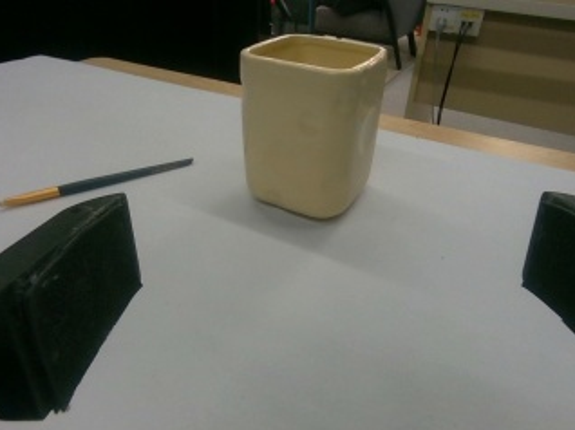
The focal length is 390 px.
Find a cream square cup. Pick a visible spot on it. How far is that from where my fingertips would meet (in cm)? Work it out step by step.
Where the fingertips would meet: at (334, 246), depth ≈ 11.2 cm
Cream square cup: at (310, 123), depth ≈ 24.4 cm
Ahead = object depth - fingertip depth = 24.4 - 11.2 = 13.2 cm
Right of the fingertips ≈ -0.4 cm
Down from the fingertips ≈ -6.7 cm
Straight-line distance = √(ahead² + right² + down²) = √(13.2² + (-0.4)² + (-6.7)²) = 14.8 cm
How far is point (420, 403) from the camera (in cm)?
17.8
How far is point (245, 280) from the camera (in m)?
0.239
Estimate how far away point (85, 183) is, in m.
0.313
